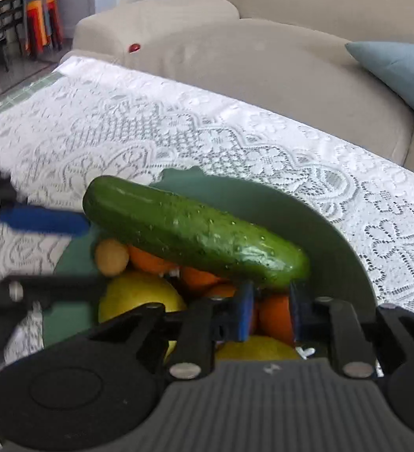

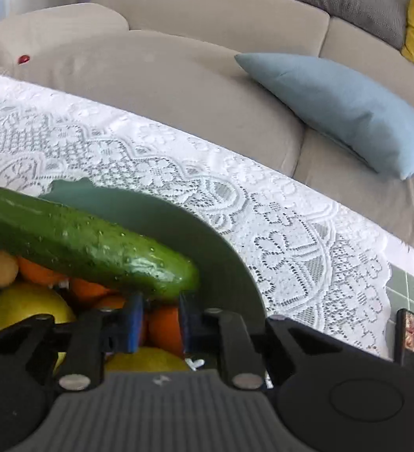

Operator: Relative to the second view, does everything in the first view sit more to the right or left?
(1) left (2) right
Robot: (2)
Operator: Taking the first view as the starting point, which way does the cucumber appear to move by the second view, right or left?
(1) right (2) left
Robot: (2)
